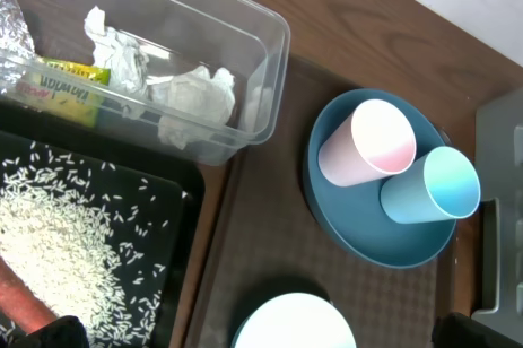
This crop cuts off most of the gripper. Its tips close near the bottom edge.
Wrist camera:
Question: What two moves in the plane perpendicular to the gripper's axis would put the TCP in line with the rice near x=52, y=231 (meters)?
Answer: Move the gripper 0.171 m left and 0.082 m down.

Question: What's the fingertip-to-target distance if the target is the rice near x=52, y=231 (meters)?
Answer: Looks like 0.271 m.

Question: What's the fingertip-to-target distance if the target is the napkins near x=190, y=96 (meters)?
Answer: Looks like 0.290 m.

